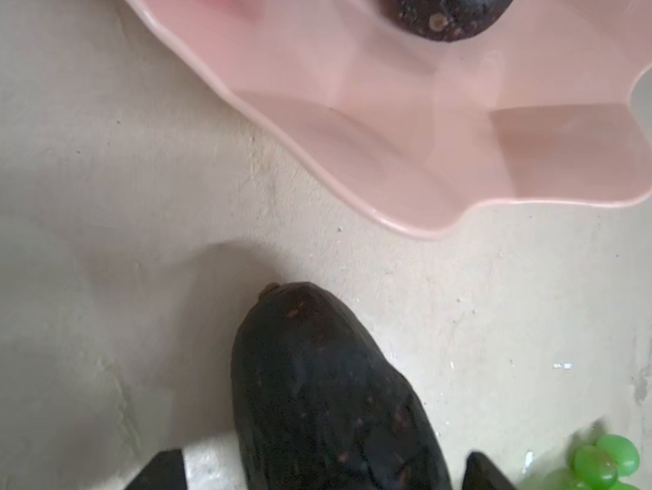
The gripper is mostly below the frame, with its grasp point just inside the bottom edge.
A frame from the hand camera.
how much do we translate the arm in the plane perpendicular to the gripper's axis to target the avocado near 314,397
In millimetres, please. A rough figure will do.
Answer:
1mm to the left and 10mm up.
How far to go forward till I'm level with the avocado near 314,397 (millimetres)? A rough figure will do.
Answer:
~14mm.
